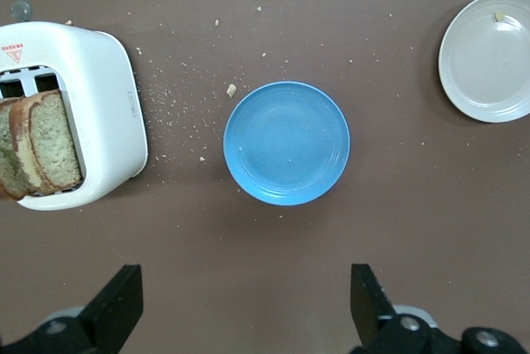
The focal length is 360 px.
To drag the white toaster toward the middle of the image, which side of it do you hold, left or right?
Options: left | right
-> right
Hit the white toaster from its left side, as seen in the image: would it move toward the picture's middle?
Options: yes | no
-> yes
